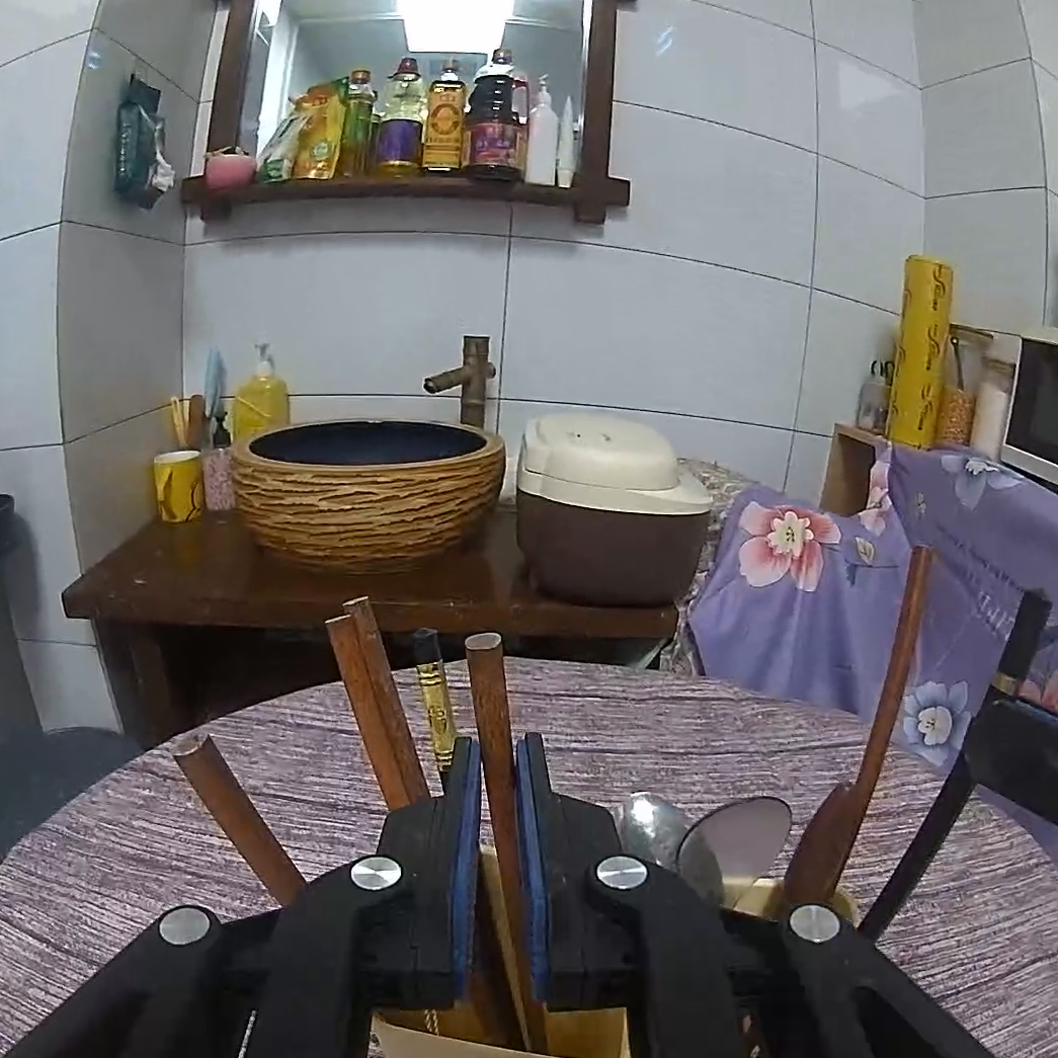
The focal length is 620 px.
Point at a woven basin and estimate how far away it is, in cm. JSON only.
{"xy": [347, 494], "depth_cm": 68.1}
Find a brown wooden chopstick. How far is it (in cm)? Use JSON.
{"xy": [201, 758], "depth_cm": 9.7}
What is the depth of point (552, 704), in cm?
52.5
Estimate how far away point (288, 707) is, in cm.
49.3
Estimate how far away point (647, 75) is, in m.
0.815
